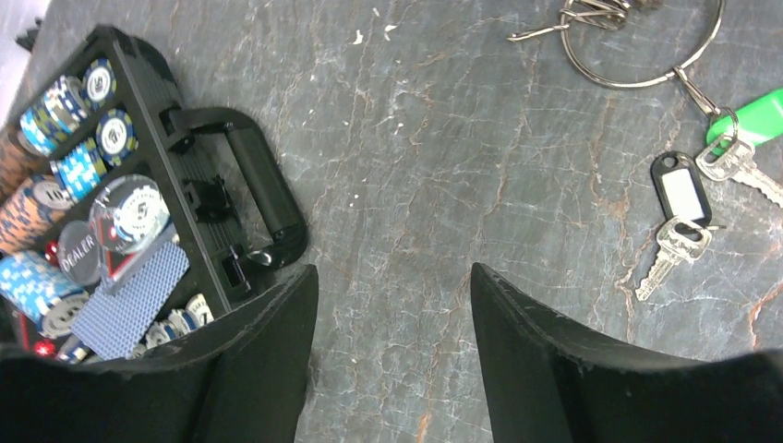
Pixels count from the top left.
What's the horizontal offset of the green key at [759, 115] from the tool tip in this view?
1) right by 20 centimetres
2) left by 20 centimetres
1
What's the horizontal offset of the white label at [678, 184] from the tool tip in this view?
1) left by 16 centimetres
2) right by 16 centimetres
2
how far do I still have to push forward to be even with the green key at [759, 115]
1) 10 centimetres
2) 22 centimetres
3) 47 centimetres
1
